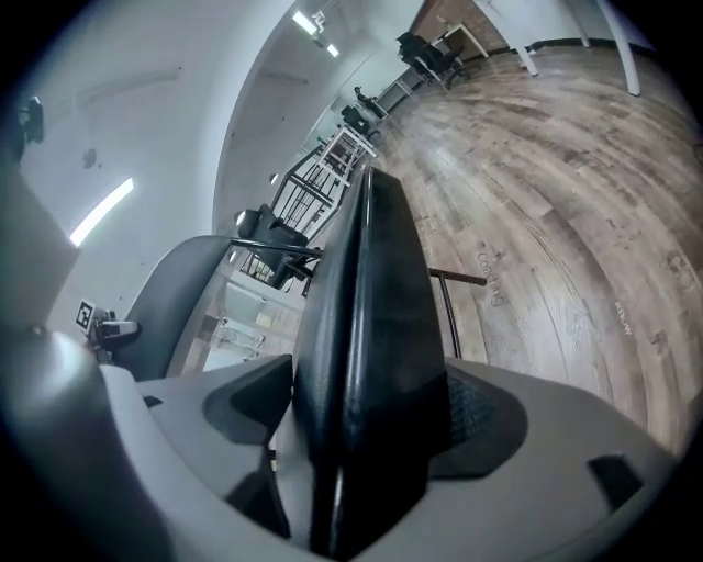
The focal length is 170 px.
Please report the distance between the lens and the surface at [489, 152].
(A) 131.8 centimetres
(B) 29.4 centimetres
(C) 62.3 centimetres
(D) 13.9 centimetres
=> C
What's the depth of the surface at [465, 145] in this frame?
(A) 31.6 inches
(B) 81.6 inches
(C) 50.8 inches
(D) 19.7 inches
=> A
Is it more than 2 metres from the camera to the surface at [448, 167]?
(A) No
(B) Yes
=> A
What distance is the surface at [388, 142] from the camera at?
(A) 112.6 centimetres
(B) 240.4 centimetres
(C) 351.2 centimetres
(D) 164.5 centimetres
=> B
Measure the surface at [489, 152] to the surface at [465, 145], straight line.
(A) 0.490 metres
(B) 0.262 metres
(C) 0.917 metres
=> B
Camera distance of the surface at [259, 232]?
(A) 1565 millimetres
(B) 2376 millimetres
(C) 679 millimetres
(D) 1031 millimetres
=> A
